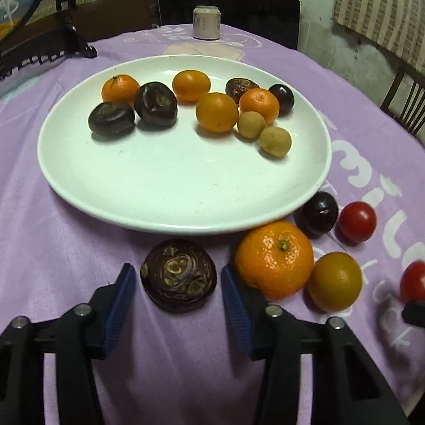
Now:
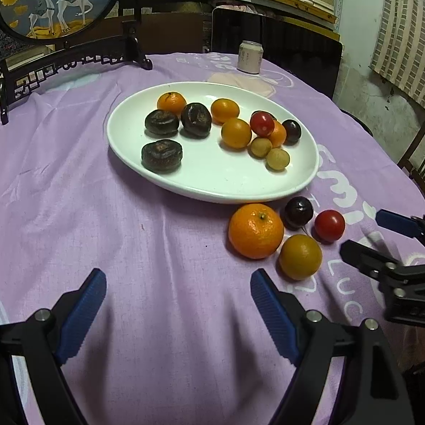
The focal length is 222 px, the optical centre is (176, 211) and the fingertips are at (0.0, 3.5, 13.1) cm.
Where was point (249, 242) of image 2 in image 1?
[270, 290]
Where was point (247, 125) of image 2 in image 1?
[230, 100]
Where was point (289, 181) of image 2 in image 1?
[300, 173]
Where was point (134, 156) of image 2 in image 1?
[78, 180]
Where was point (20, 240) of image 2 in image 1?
out of view
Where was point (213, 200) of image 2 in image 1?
[204, 233]
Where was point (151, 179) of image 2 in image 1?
[102, 218]
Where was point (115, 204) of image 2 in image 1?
[67, 256]
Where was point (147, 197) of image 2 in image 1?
[109, 235]
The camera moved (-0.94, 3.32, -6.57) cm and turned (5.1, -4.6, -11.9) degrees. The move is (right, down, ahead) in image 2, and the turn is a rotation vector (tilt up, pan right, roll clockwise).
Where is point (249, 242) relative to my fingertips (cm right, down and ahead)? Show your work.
In image 1: (270, 290)
Lens distortion: noticeable, but triangulation still works here
Without the rotation = (270, 290) rotated by (-5.1, 4.6, 11.9) degrees = (274, 338)
Disparity in y = 338 - 242 = 96 px
Pixels from centre = 338 - 211 = 127 px
Depth = (focal length * move down - pixels from centre * move ahead) / disparity = (222 * 3.32 - 127 * (-6.57)) / 96 = (737.04 - (-834.39)) / 96 = 1571.43 / 96 = 16.4 cm
Right of the camera ~ 5.6 cm
Down from the camera ~ 2.4 cm
From the fingertips = (right, down, depth) - fingertips = (5.6, 2.4, 16.4) - (0.0, 3.5, 13.1) = (5.6, -1.1, 3.3) cm
Would the fingertips close on that exact spot? no
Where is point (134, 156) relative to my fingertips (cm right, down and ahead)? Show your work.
In image 1: (78, 180)
Lens distortion: too large to triangulate
Estimated depth ~ 22.0 cm
Right of the camera ~ -4.3 cm
Down from the camera ~ -5.6 cm
From the fingertips = (right, down, depth) - fingertips = (-4.3, -5.6, 22.0) - (0.0, 3.5, 13.1) = (-4.3, -9.1, 8.9) cm
Would the fingertips close on that exact spot? no
